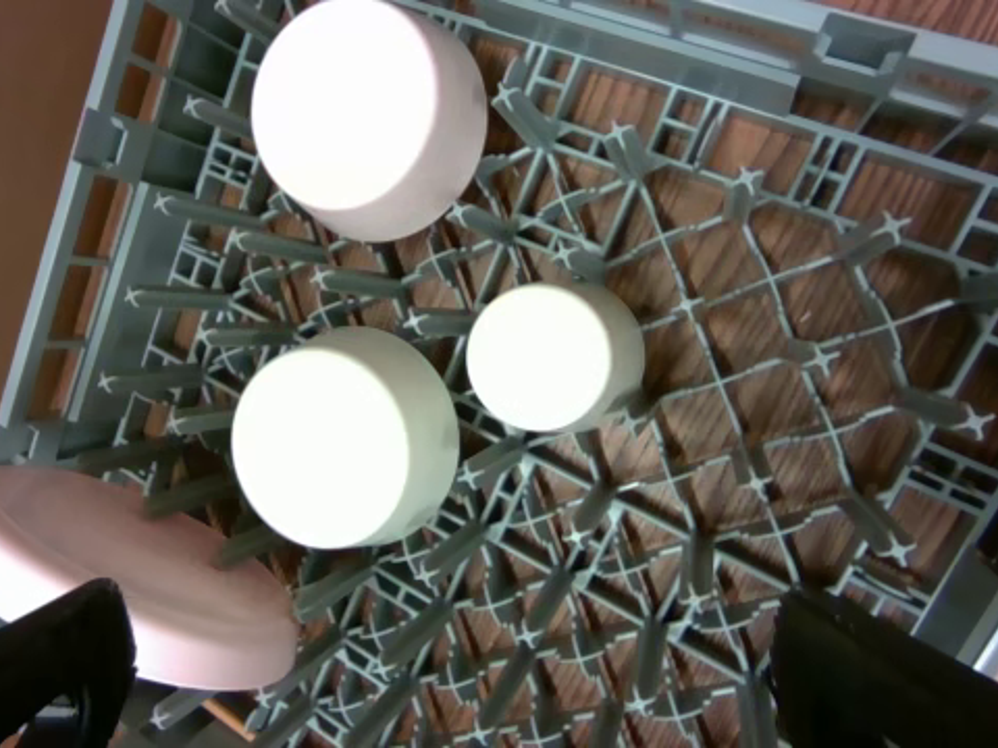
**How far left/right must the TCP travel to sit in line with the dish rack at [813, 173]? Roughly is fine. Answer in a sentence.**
The sideways correction needed to align the end effector with the dish rack at [813, 173] is 7 inches to the right.

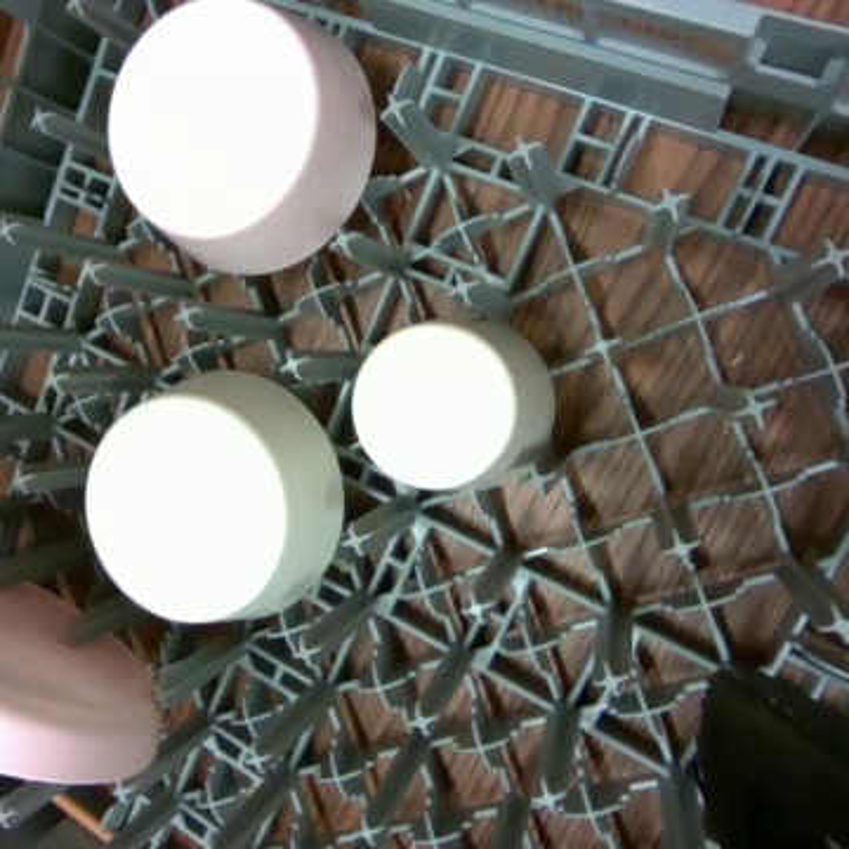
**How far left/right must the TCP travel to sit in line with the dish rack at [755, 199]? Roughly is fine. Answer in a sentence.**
The sideways correction needed to align the end effector with the dish rack at [755, 199] is 7 inches to the right.

